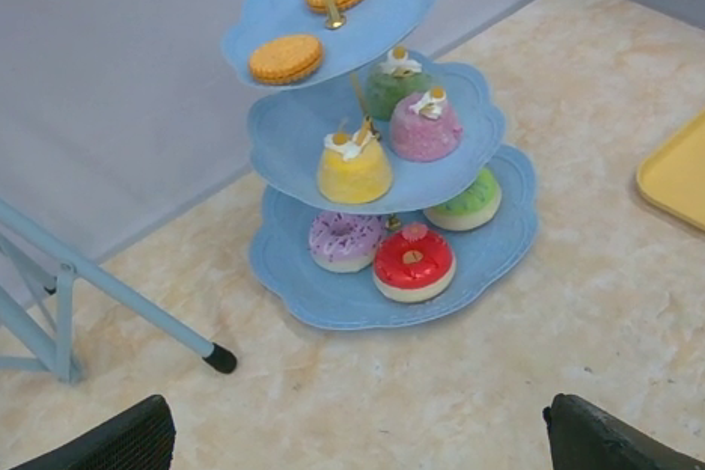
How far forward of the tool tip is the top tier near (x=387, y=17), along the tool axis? 344 mm
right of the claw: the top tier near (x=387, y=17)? yep
